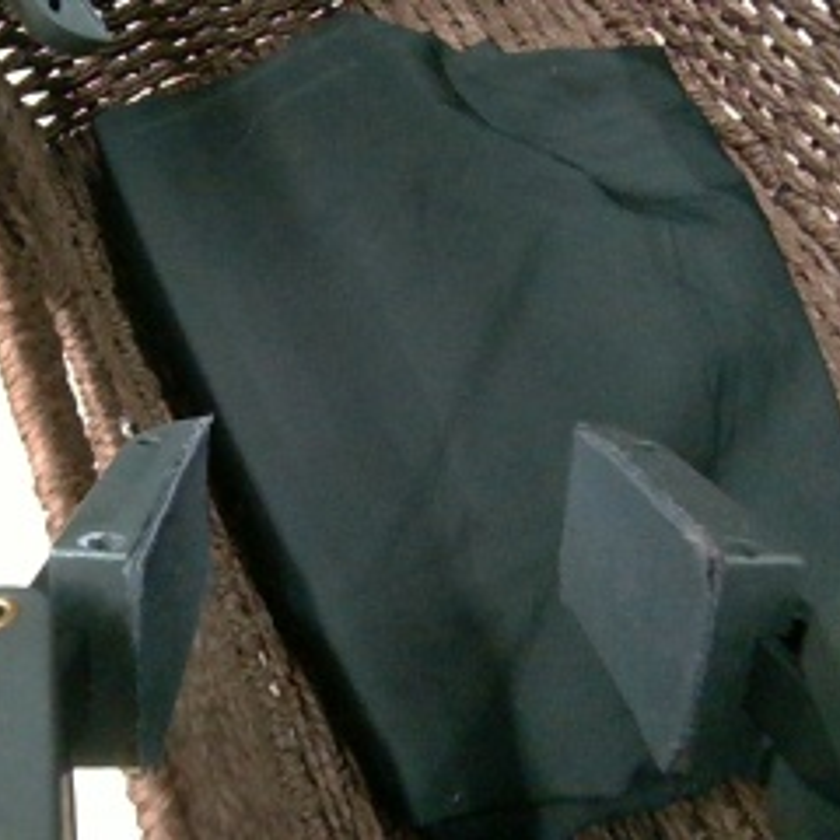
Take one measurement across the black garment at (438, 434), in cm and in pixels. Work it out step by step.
Real size ≈ 17.9 cm
Edge pixels: (246, 515), (789, 288)
Apparent size = sqrt((789 - 246)^2 + (515 - 288)^2) = 589 px
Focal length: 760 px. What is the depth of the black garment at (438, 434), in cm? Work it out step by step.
Distance = focal length * real size / apparent size = 760 * 17.9 / 589 = 23.1 cm
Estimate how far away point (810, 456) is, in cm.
21.1
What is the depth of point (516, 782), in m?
0.159
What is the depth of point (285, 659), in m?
0.231
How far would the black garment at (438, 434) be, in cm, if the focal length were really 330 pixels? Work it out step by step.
Distance = focal length * real size / apparent size = 330 * 17.9 / 589 = 10.0 cm
